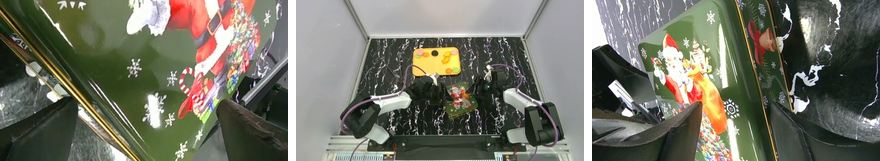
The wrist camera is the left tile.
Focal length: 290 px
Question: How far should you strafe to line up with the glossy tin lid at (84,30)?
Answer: Roughly 21 mm to the left for the glossy tin lid at (84,30).

